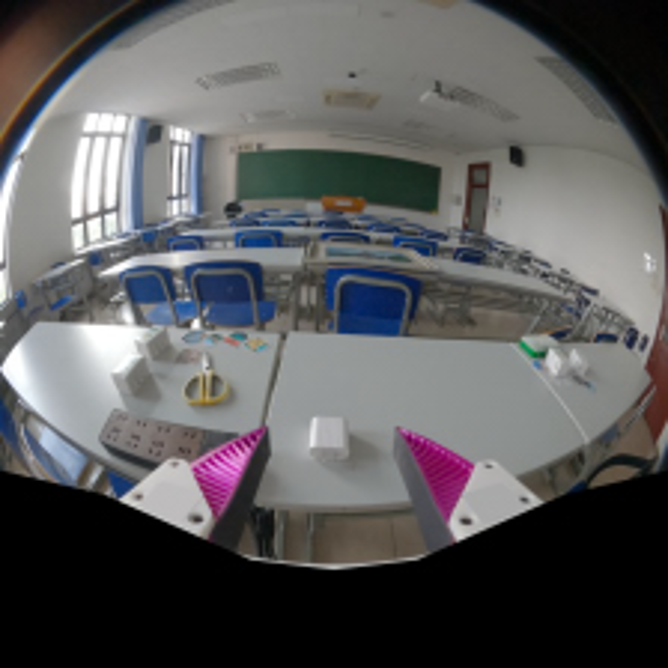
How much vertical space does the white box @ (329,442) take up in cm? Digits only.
2.7
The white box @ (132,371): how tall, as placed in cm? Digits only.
4.5
